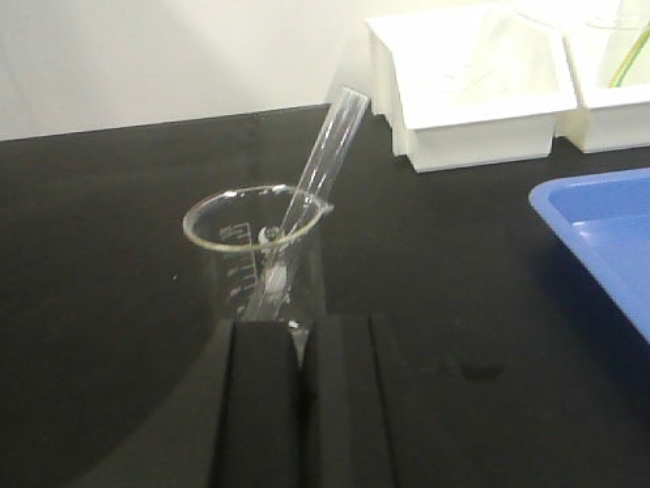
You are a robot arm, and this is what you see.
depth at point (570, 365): 14.9 inches
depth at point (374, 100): 30.8 inches
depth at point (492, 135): 23.7 inches
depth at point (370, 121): 30.1 inches
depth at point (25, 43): 30.7 inches
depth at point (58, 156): 29.9 inches
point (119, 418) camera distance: 14.6 inches
